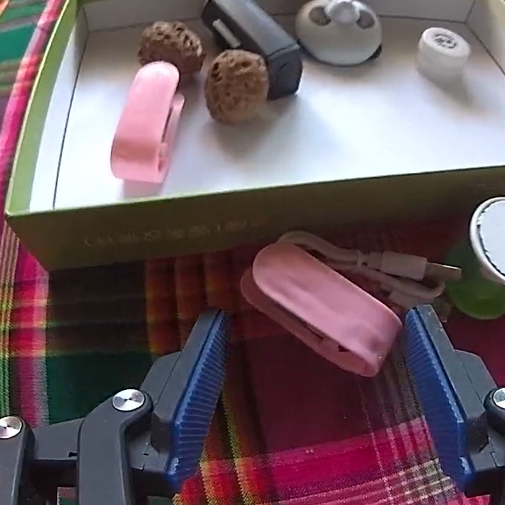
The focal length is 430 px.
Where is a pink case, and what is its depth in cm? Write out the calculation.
Pixel: (333, 316)
Opposite edges: (253, 262), (387, 353)
Size in pixels = √((387 − 253)² + (353 − 262)²) = 162 px
Physical size ≈ 4.5 cm
Depth = focal length × physical size ÷ size in pixels = 430 × 4.5 ÷ 162 = 11.9 cm
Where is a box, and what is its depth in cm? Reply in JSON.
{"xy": [372, 143], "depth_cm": 18.2}
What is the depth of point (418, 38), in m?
0.23
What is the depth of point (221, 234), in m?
0.13
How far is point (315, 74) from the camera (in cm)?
20.1
